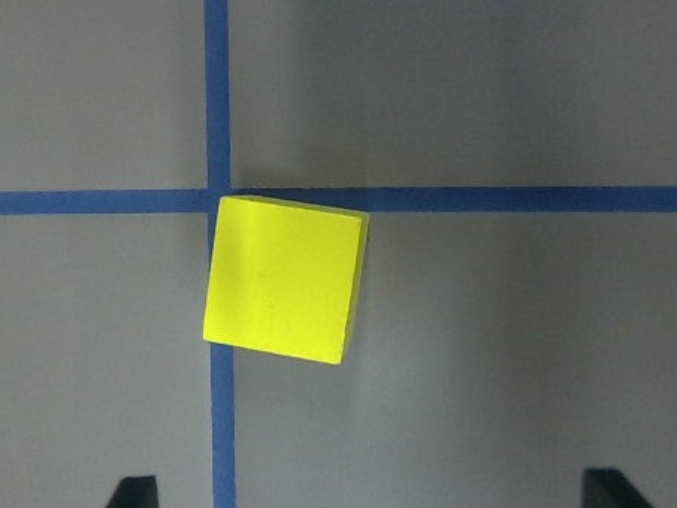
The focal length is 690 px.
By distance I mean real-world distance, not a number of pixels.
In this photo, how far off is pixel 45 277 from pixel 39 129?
0.207 ft

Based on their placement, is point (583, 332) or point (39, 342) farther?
point (39, 342)

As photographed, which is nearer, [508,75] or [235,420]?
[508,75]

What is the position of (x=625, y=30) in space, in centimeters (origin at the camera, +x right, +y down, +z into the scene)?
(10.9, -8.5, 26.5)

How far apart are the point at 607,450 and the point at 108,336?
209 millimetres

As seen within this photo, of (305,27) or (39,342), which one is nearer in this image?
(305,27)

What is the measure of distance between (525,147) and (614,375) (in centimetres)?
9.6

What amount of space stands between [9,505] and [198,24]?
0.225m

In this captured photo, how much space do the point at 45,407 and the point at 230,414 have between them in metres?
0.082

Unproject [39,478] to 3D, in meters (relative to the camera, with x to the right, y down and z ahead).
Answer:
(-0.131, 0.099, 0.301)

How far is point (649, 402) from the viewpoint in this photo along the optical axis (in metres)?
0.276

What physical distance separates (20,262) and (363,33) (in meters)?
0.174

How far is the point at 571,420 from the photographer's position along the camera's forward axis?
0.279m

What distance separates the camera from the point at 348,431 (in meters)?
0.288

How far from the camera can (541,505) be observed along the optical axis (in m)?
0.283

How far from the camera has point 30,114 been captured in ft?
0.945

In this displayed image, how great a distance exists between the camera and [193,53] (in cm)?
28.0

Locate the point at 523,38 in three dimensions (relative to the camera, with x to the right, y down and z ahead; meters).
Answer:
(0.071, -0.083, 0.268)

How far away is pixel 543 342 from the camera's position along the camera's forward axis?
27.7cm

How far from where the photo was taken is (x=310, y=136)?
0.279m

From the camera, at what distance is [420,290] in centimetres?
28.0
